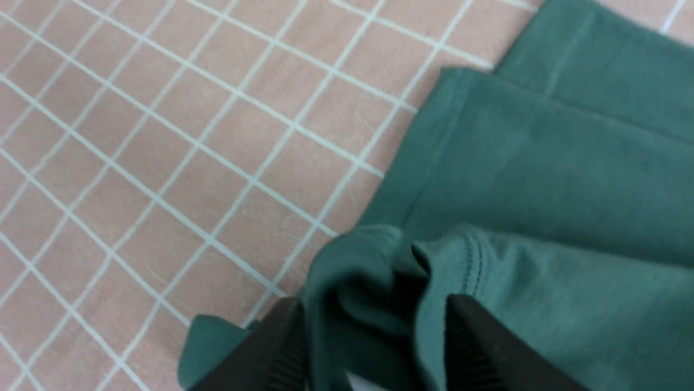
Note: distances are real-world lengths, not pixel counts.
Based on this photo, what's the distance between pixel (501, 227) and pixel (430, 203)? around 0.037 meters
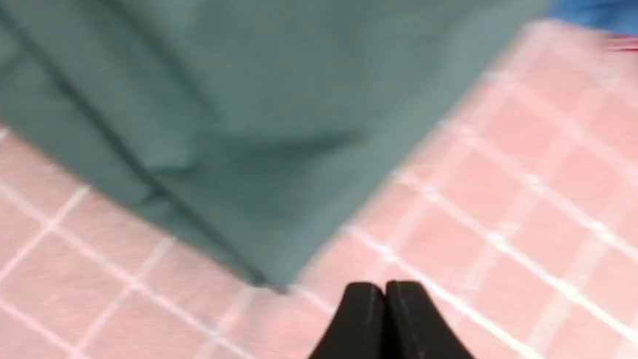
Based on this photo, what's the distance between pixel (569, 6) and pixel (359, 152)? around 0.166 meters
